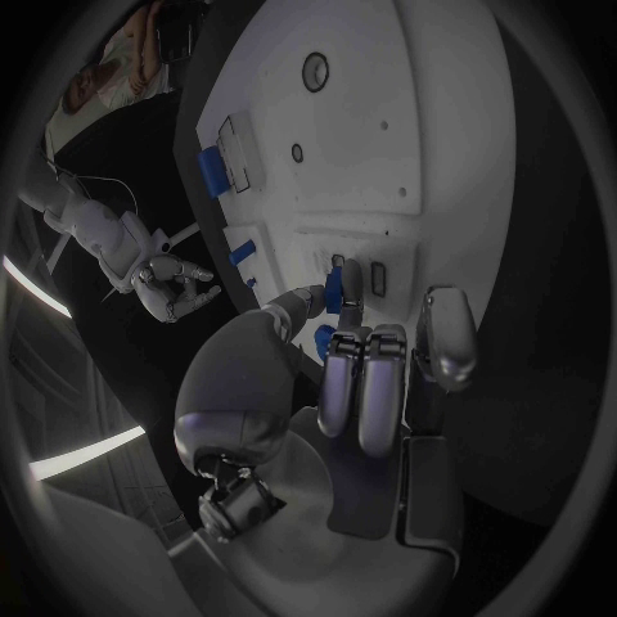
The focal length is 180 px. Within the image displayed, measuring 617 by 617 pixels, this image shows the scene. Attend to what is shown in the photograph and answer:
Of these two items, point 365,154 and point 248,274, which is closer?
point 365,154

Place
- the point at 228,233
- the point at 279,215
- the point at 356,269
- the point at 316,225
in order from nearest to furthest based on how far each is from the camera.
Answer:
the point at 356,269 → the point at 316,225 → the point at 279,215 → the point at 228,233

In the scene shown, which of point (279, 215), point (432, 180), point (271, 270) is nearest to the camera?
point (432, 180)

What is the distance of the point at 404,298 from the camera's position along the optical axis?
0.369 ft

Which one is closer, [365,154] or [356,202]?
[365,154]

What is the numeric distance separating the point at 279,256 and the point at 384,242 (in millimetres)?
151

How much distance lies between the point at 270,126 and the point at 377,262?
0.14 meters

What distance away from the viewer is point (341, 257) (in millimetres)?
138

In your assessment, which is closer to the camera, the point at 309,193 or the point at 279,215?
the point at 309,193

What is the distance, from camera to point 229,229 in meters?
0.27

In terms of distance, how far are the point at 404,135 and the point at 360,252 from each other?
70 mm

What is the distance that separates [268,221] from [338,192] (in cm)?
12.1

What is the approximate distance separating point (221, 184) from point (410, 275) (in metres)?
0.26

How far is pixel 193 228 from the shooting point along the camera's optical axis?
929mm

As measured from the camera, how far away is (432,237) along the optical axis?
0.09 meters

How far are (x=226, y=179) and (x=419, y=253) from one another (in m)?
0.26

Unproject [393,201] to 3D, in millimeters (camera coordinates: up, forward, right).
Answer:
(50, 87, 47)

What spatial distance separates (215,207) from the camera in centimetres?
32.9

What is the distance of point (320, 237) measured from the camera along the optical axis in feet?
0.47

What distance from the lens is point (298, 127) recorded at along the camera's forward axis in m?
0.10

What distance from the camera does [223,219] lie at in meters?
0.33

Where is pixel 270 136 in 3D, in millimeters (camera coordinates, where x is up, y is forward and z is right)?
(129, 131, -39)

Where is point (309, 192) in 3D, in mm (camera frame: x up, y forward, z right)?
(75, 128, -2)
